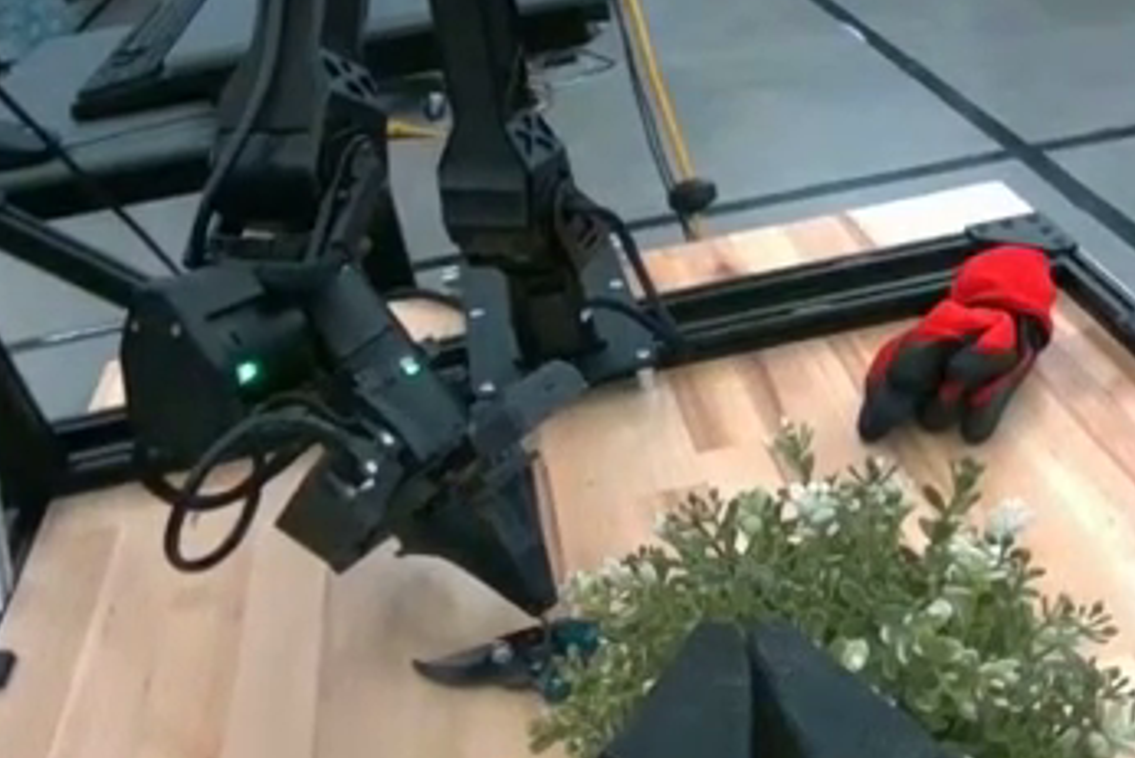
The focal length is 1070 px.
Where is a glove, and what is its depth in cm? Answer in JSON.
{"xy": [952, 365], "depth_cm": 62.1}
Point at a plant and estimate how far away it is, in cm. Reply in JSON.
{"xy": [929, 611], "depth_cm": 24.2}
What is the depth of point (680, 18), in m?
4.39
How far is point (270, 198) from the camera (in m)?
0.48
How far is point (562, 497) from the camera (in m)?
0.65
